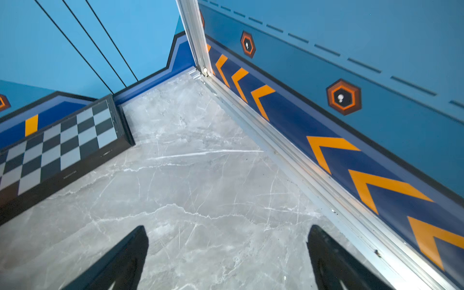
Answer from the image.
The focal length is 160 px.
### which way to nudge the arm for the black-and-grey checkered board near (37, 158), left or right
Left for the black-and-grey checkered board near (37, 158).

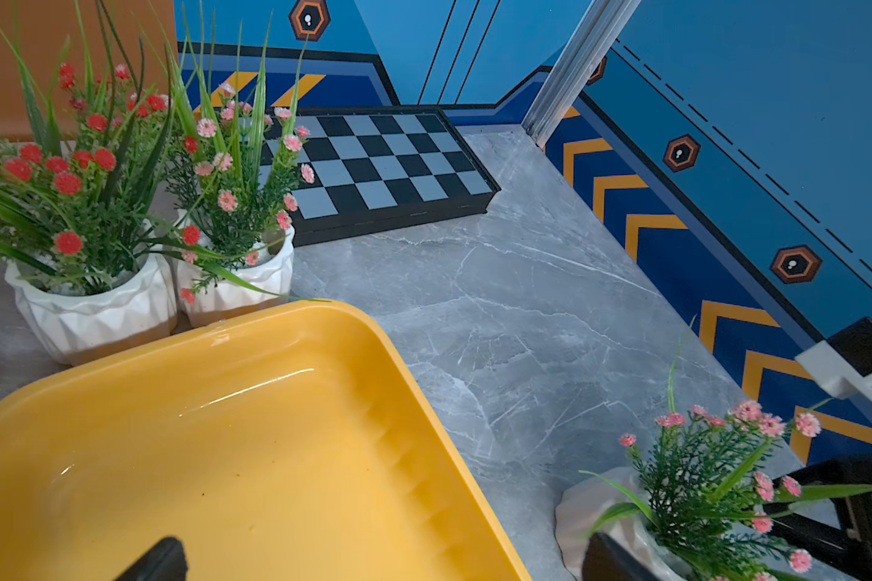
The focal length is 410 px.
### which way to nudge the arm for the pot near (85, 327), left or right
Left for the pot near (85, 327).

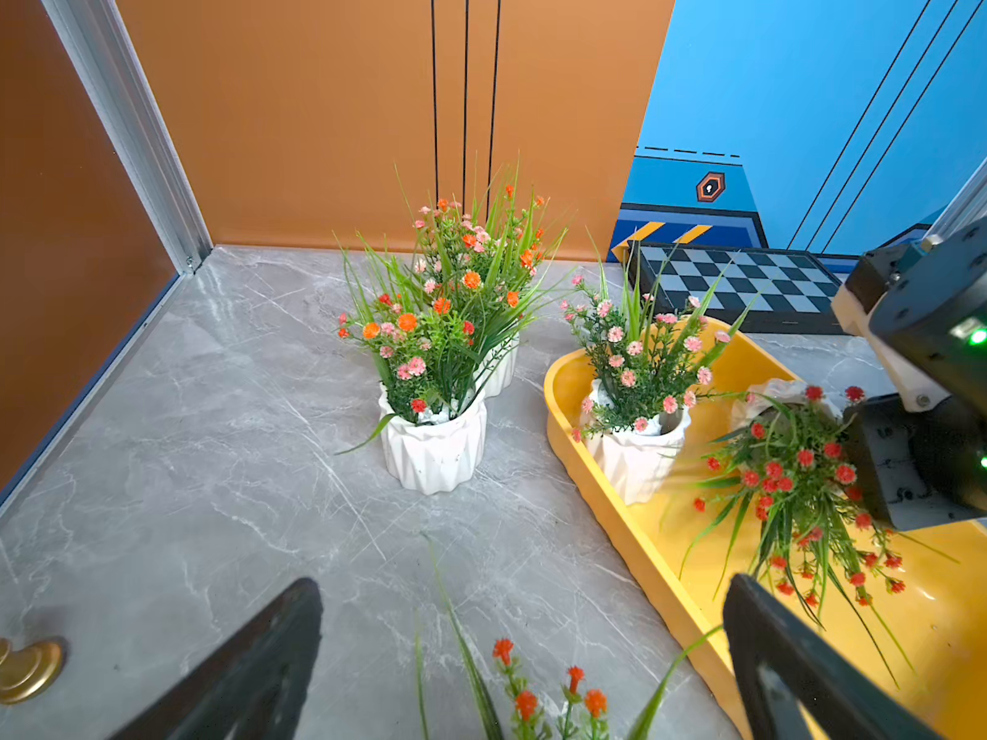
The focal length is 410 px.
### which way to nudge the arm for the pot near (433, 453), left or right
Left for the pot near (433, 453).

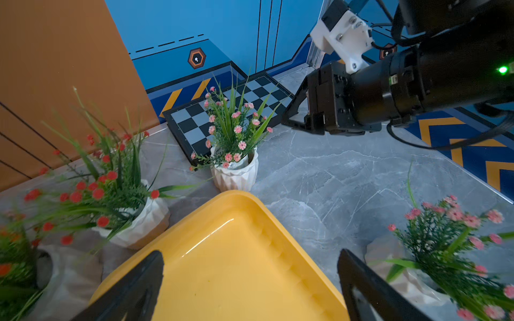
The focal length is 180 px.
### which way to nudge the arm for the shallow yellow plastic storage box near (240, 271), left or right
Left for the shallow yellow plastic storage box near (240, 271).

